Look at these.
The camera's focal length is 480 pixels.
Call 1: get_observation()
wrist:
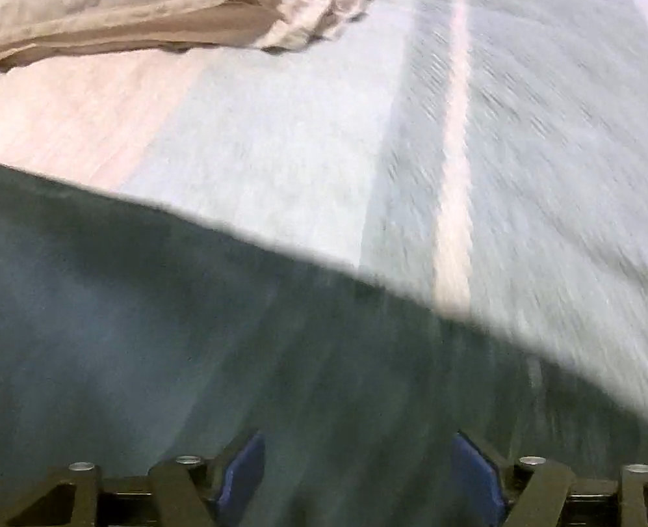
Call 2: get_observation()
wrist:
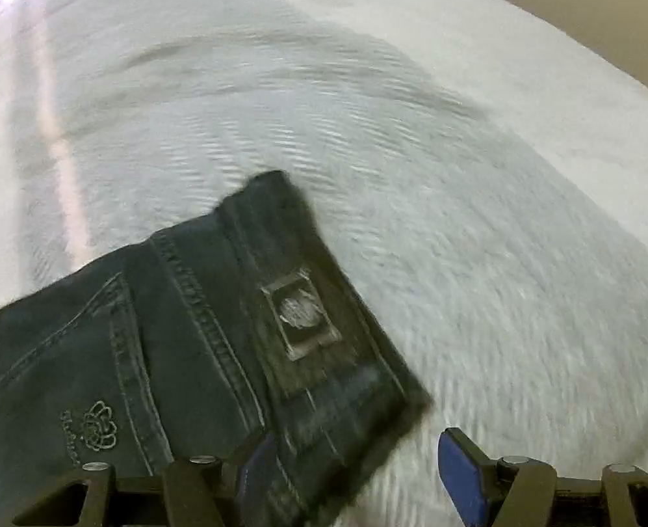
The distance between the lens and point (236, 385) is 9.8 inches.
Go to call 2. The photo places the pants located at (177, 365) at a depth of 10.3 inches.
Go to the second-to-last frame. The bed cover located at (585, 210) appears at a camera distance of 13.6 inches.
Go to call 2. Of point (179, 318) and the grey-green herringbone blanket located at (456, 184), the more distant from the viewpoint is the grey-green herringbone blanket located at (456, 184).
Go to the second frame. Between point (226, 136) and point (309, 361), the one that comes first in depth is point (309, 361).
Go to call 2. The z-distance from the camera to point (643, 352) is 9.9 inches.
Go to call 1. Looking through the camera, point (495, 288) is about 11.9 inches away.
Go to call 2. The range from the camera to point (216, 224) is 12.6 inches.
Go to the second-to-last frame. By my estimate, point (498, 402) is 9.8 inches from the camera.
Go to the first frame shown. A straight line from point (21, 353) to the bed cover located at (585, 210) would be 16.8 inches long.
